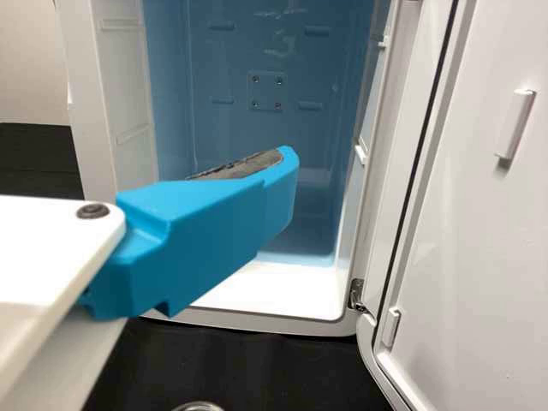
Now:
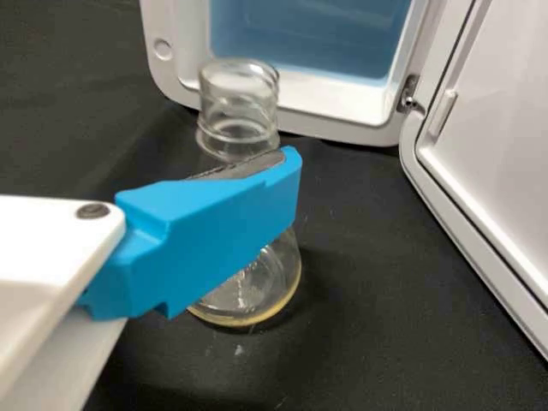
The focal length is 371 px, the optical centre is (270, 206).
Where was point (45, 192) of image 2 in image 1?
out of view
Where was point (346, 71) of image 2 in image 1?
[295, 249]
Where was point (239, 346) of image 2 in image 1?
out of view
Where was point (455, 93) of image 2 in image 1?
[399, 312]
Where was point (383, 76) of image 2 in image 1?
[329, 252]
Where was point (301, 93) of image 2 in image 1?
[256, 286]
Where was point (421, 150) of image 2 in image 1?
[379, 355]
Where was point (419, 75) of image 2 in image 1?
[363, 280]
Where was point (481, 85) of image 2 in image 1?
[420, 313]
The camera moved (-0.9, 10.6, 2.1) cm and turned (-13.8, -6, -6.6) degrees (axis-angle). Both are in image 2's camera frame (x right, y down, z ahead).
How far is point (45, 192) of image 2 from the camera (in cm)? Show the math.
Same point in image 1: out of view, so can't triangulate
Depth ≈ 28.5 cm
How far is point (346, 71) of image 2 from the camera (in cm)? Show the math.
Same point in image 1: (295, 249)
Lens distortion: small
Corrected for the turn = (295, 249) rotated by (13.8, 6, 6.6) degrees = (335, 164)
Disparity in y = 164 - 71 = 93 px
Pixels from centre = 164 - 206 = -42 px
Depth = (focal length · move down - pixels from centre · move ahead) / disparity = (371 · 10.6 - (-42) · 2.1) / 93 = (3932.6 - (-88.2)) / 93 = 4020.8 / 93 = 43.2 cm
